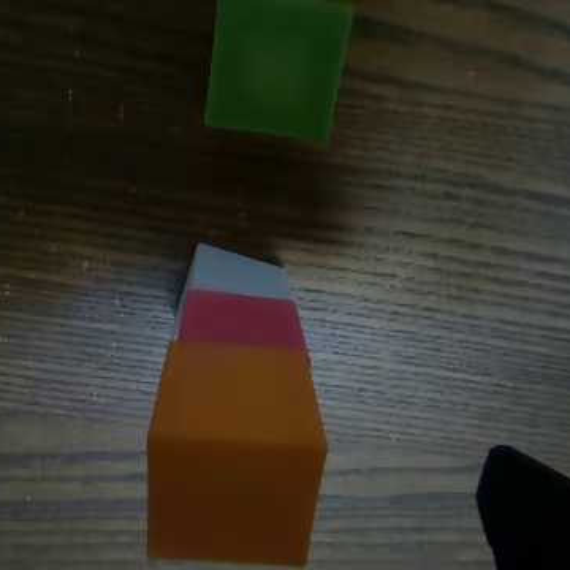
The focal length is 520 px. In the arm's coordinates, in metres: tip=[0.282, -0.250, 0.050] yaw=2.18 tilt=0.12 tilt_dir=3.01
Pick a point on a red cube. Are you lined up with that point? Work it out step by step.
Red cube: at (241, 322)
Spot straight below the gripper: (227, 476)
Gap right in the image ≈ 0.003 m
Gap up in the image ≈ 0.024 m
Image right, in the arm's axes = (cos(yaw), sin(yaw)) = (cos(2.18), sin(2.18)) = (-0.572, 0.820)
Image up, in the arm's axes = (-sin(yaw), cos(yaw)) = (-0.820, -0.572)
Move = gap right * image right + gap up * image up = 0.003 * (-0.572, 0.820) + 0.024 * (-0.820, -0.572) = (-0.021, -0.011) m
New position = tip + move = (0.282, -0.250) + (-0.021, -0.011) = (0.261, -0.261) m
Distance to move = sqrt((-0.021)^2 + (-0.011)^2) = 0.024 m
Lined up (within 0.02 m)? 0.024 >= 0.02, so no
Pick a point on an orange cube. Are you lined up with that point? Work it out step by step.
Orange cube: at (238, 459)
Spot straight below the gripper: (227, 476)
Gap right in the image ≈ 0.001 m
Gap up in the image ≈ 0.017 m
Image right, in the arm's axes = (cos(yaw), sin(yaw)) = (cos(2.18), sin(2.18)) = (-0.572, 0.820)
Image up, in the arm's axes = (-sin(yaw), cos(yaw)) = (-0.820, -0.572)
Move = gap right * image right + gap up * image up = 0.001 * (-0.572, 0.820) + 0.017 * (-0.820, -0.572) = (-0.015, -0.009) m
New position = tip + move = (0.282, -0.250) + (-0.015, -0.009) = (0.267, -0.259) m
Distance to move = sqrt((-0.015)^2 + (-0.009)^2) = 0.017 m
Lined up (within 0.02 m)? 0.017 < 0.02, so yes
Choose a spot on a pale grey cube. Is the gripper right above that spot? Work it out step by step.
Pale grey cube: at (238, 273)
Spot straight below the gripper: (227, 476)
Gap right in the image ≈ 0.004 m
Gap up in the image ≈ 0.024 m
Image right, in the arm's axes = (cos(yaw), sin(yaw)) = (cos(2.18), sin(2.18)) = (-0.572, 0.820)
Image up, in the arm's axes = (-sin(yaw), cos(yaw)) = (-0.820, -0.572)
Move = gap right * image right + gap up * image up = 0.004 * (-0.572, 0.820) + 0.024 * (-0.820, -0.572) = (-0.022, -0.010) m
New position = tip + move = (0.282, -0.250) + (-0.022, -0.010) = (0.260, -0.260) m
Distance to move = sqrt((-0.022)^2 + (-0.010)^2) = 0.024 m
Lined up (within 0.02 m)? 0.024 >= 0.02, so no
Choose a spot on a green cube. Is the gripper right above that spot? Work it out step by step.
Green cube: at (279, 67)
Spot straight below the gripper: (227, 476)
Gap right in the image ≈ 0.011 m
Gap up in the image ≈ 0.072 m
Image right, in the arm's axes = (cos(yaw), sin(yaw)) = (cos(2.18), sin(2.18)) = (-0.572, 0.820)
Image up, in the arm's axes = (-sin(yaw), cos(yaw)) = (-0.820, -0.572)
Move = gap right * image right + gap up * image up = 0.011 * (-0.572, 0.820) + 0.072 * (-0.820, -0.572) = (-0.065, -0.032) m
New position = tip + move = (0.282, -0.250) + (-0.065, -0.032) = (0.217, -0.282) m
Distance to move = sqrt((-0.065)^2 + (-0.032)^2) = 0.072 m
Lined up (within 0.02 m)? 0.072 >= 0.02, so no
